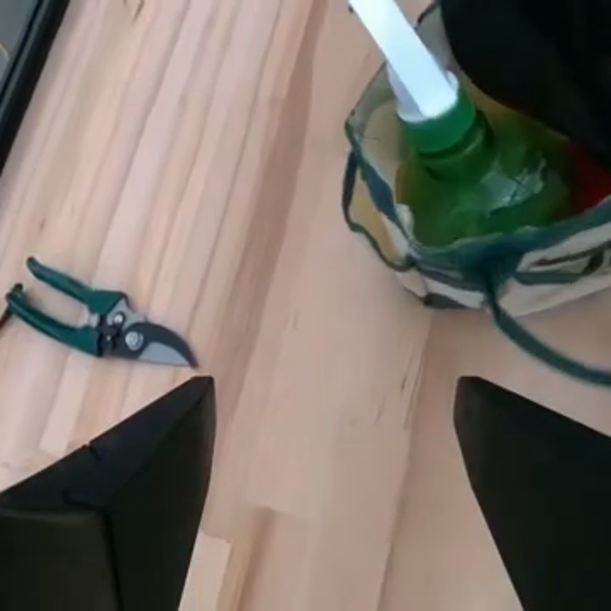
**Question:** Hey, the gripper's getting a bit close to the white nozzle seen at column 426, row 87 — which way should it scoot sideways to line up?
**Answer:** Right.

**Question:** In a straight line, is the bottle seen at column 479, row 180 more than 340 mm from where the gripper's fingertips are?
**Answer:** No.

**Question:** In this photo, which way must the white nozzle seen at column 426, row 87 travel vertically to reach the bottle seen at column 479, row 180: up or down?
**Answer:** Down.

